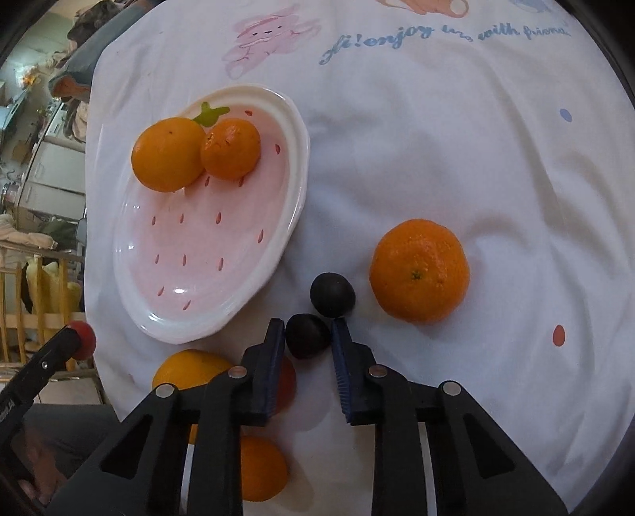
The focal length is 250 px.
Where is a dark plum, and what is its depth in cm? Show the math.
Pixel: (306, 335)
Edges: (308, 313), (308, 359)
Span in pixels = 359 - 313 = 46 px
Physical span ≈ 2.3 cm
Distance = focal length * physical span / span in pixels = 250 * 2.3 / 46 = 12.5 cm
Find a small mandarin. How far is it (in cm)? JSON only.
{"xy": [231, 149], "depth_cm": 13.3}
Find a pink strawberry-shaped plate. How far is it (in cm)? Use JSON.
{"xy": [293, 167], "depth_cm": 12.2}
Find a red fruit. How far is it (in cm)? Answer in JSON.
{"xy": [286, 384], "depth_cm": 11.5}
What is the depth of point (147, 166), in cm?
14.1
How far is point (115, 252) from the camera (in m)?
0.18
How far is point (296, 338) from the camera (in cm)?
11.7
